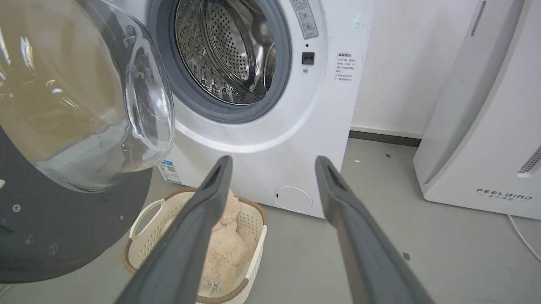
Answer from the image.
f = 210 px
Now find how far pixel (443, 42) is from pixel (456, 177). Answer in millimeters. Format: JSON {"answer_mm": 449}
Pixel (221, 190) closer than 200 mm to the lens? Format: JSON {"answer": true}
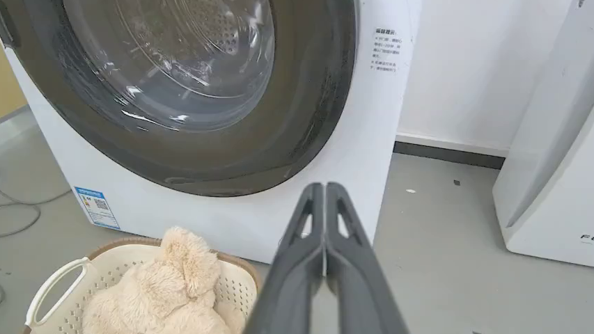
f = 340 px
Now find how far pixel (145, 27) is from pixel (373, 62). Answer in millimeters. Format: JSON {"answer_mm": 329}
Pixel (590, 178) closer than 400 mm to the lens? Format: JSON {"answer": false}
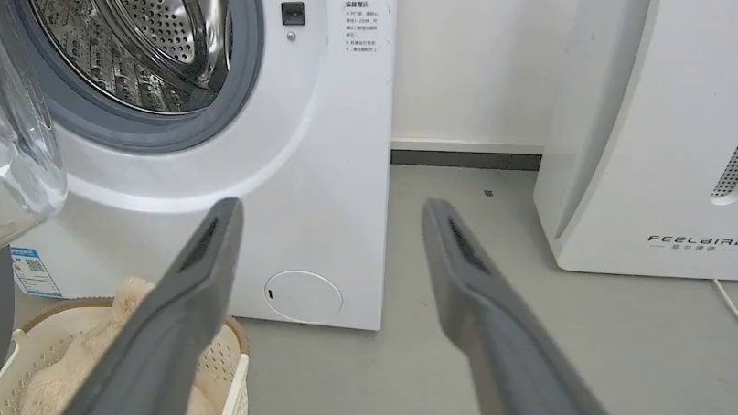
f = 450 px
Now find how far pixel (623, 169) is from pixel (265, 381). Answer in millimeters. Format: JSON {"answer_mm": 584}
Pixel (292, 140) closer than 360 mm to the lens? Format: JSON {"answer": false}
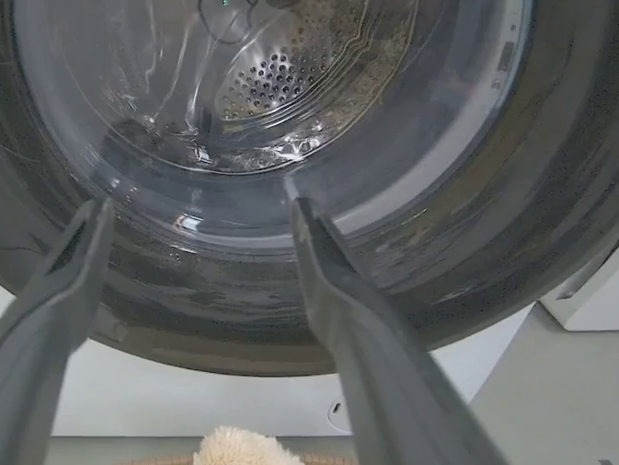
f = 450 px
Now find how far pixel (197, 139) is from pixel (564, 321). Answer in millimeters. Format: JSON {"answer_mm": 737}
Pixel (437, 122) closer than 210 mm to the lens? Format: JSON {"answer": false}
